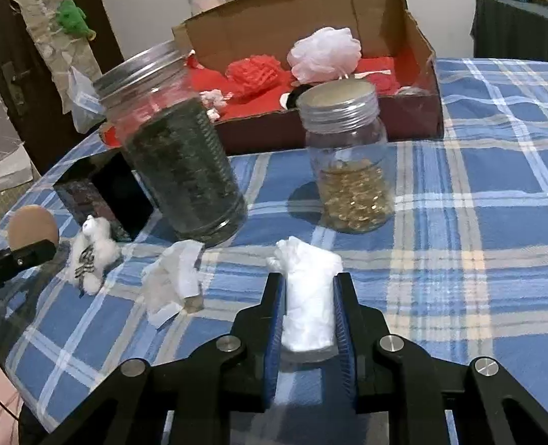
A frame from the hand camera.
The direct distance between the fluffy white plush toy @ x=93, y=252 and the surface at x=215, y=232 works out to ten centimetres.
The estimated distance from the dark patterned box @ x=106, y=194 to the blue plaid cloth @ x=537, y=194 is thirty centimetres.
The depth of the blue plaid cloth @ x=537, y=194 is fourteen centimetres.
The scene depth at the gold-bead jar @ x=353, y=183 is sixteen centimetres.
In this image, the depth of the fluffy white plush toy @ x=93, y=252 is roughly twenty-one centimetres.
